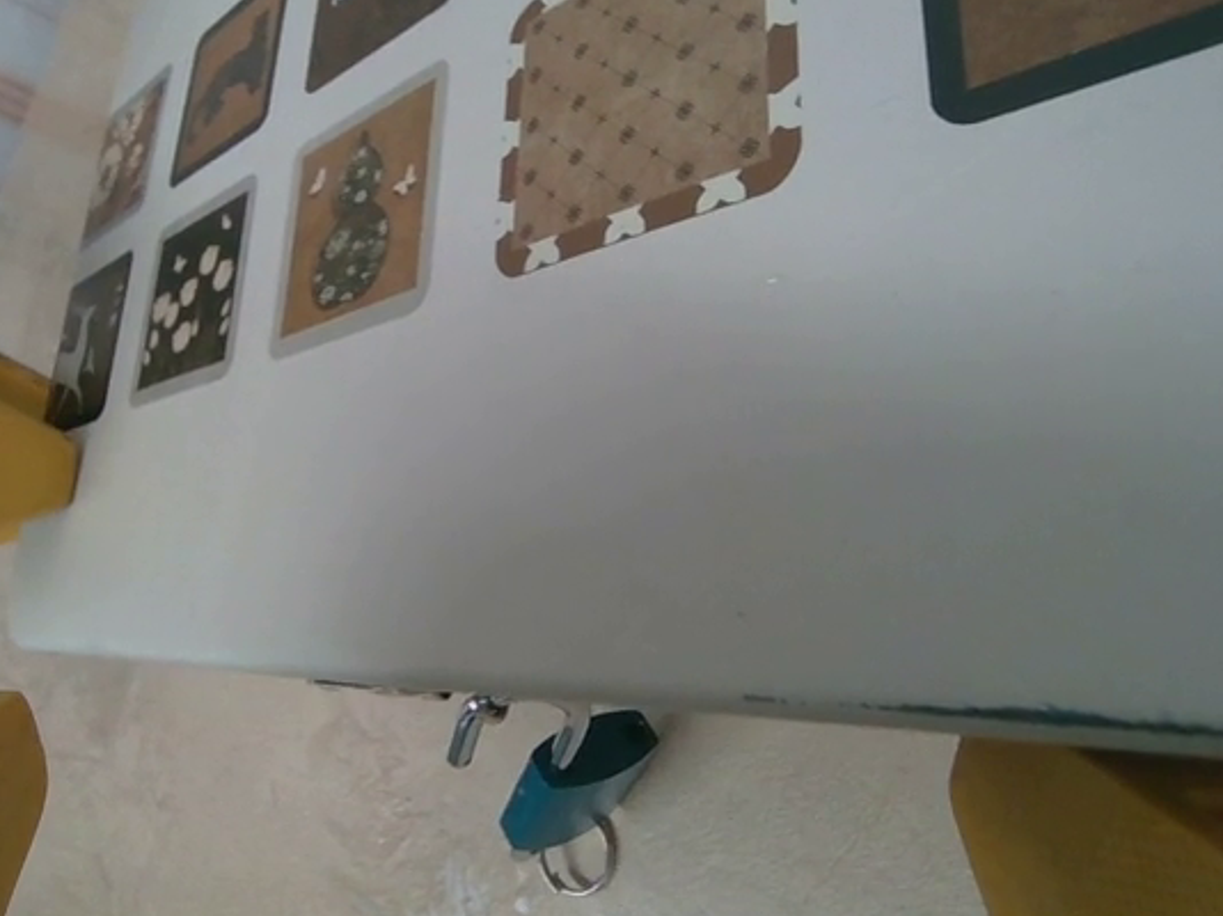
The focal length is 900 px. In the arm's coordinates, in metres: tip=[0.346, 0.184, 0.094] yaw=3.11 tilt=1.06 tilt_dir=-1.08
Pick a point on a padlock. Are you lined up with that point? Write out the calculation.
Padlock: at (576, 772)
Spot straight below the gripper: (830, 754)
Gap right in the image: about -0.038 m
Gap up in the image: about -0.003 m
Image right, in the arm's axes = (cos(yaw), sin(yaw)) = (cos(3.11), sin(3.11)) = (-1.000, 0.032)
Image up, in the arm's axes = (-sin(yaw), cos(yaw)) = (-0.032, -1.000)
Move = gap right * image right + gap up * image up = -0.038 * (-1.000, 0.032) + (-0.003) * (-0.032, -1.000) = (0.038, 0.002) m
Goal = tip + move = (0.346, 0.184) + (0.038, 0.002) = (0.384, 0.186) m
Distance to move = sqrt(0.038^2 + 0.002^2) = 0.038 m
Lined up (within 0.02 m)? 0.038 >= 0.02, so no
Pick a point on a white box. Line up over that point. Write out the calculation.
White box: at (679, 488)
Spot straight below the gripper: (830, 754)
Gap right in the image: about 0.025 m, ignoring height (the point only appears left of the landing spot because of the viewpoint)
Gap up in the image: about 0.021 m
Image right, in the arm's axes = (cos(yaw), sin(yaw)) = (cos(3.11), sin(3.11)) = (-1.000, 0.032)
Image up, in the arm's axes = (-sin(yaw), cos(yaw)) = (-0.032, -1.000)
Move = gap right * image right + gap up * image up = 0.025 * (-1.000, 0.032) + 0.021 * (-0.032, -1.000) = (-0.026, -0.020) m
Goal = tip + move = (0.346, 0.184) + (-0.026, -0.020) = (0.320, 0.164) m
Distance to move = sqrt((-0.026)^2 + (-0.020)^2) = 0.033 m
Already lined up (within 0.02 m)? 0.033 >= 0.02, so no
